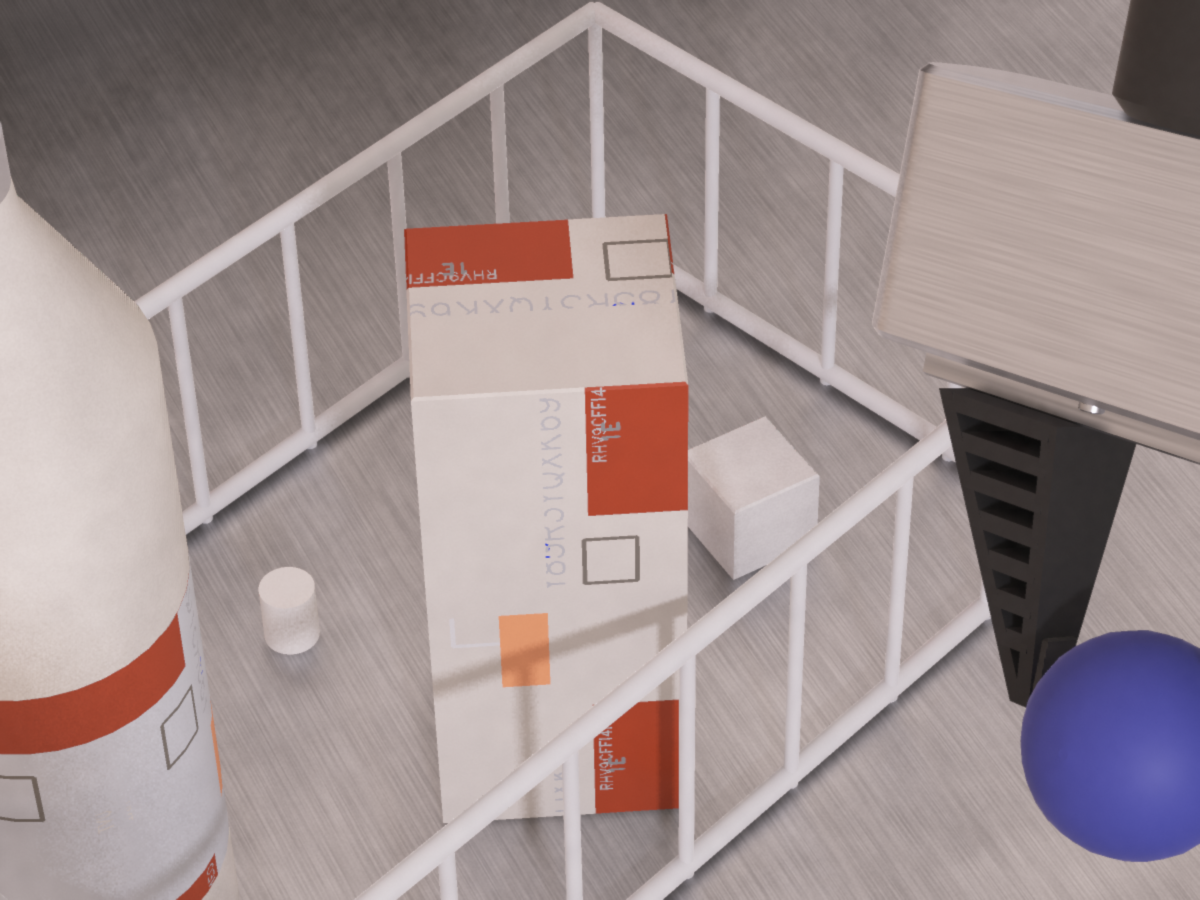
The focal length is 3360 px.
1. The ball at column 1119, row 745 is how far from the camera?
~0.602 m.
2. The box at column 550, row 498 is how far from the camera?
~0.948 m.
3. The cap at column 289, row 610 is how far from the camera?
~1.084 m.
